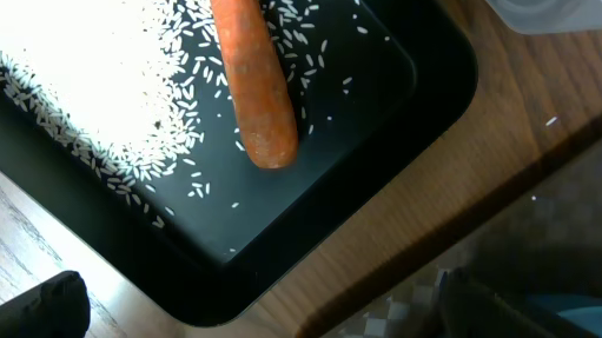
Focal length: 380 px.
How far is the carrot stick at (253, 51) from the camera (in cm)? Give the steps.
Physical size ≈ 2.5 cm
Edges: (222, 59), (273, 46)
Size in the image = √((273 - 222)² + (59 - 46)²) = 53 px
Depth = focal length × physical size / size in the image = 380 × 2.5 / 53 = 17.9 cm
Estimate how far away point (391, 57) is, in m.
0.202
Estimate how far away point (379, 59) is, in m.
0.202
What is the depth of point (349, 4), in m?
0.196
